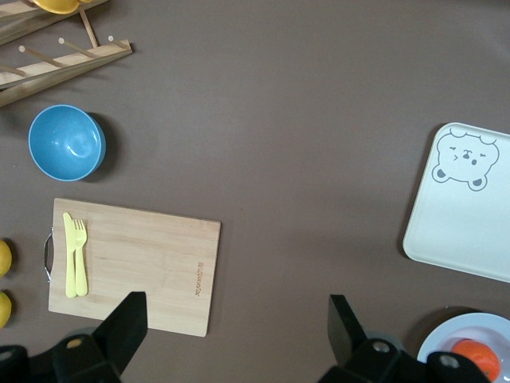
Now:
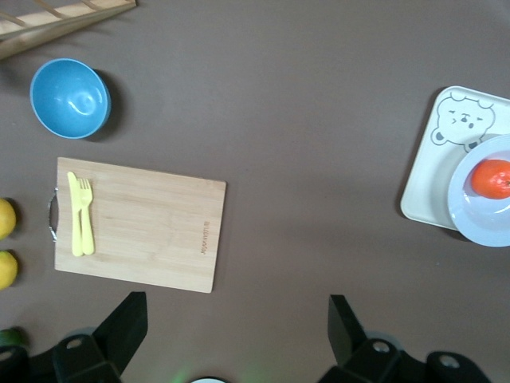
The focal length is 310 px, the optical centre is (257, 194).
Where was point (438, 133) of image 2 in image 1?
[439, 170]
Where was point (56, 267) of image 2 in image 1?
[50, 308]
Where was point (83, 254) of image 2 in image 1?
[76, 295]
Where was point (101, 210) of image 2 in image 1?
[95, 250]
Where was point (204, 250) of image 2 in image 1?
[198, 292]
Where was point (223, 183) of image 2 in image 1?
[217, 223]
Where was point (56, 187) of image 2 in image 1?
[52, 228]
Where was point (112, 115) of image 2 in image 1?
[107, 156]
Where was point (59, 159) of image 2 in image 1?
[55, 200]
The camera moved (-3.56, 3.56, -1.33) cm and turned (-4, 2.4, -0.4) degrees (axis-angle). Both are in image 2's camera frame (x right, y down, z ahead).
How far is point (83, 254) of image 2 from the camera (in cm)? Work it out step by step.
Same point in image 1: (76, 295)
Lens distortion: small
Without the rotation = (76, 295) rotated by (4, -2.4, 0.4) degrees = (61, 272)
Parallax in x = 61 - 83 = -22 px
Pixels from centre = 61 - 257 = -196 px
Depth = (focal length * move right - pixels from centre * move ahead) / parallax = (310 * (-3.56) - (-196) * (-1.33)) / (-22) = (-1103.6 - 260.68) / (-22) = -1364.28 / (-22) = 62.0 cm
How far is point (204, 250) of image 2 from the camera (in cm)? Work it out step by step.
Same point in image 1: (198, 292)
Lens distortion: small
Without the rotation = (198, 292) rotated by (4, -2.4, 0.4) degrees = (185, 269)
Parallax in x = 185 - 204 = -19 px
Pixels from centre = 185 - 257 = -72 px
Depth = (focal length * move right - pixels from centre * move ahead) / parallax = (310 * (-3.56) - (-72) * (-1.33)) / (-19) = (-1103.6 - 95.76) / (-19) = -1199.36 / (-19) = 63.1 cm
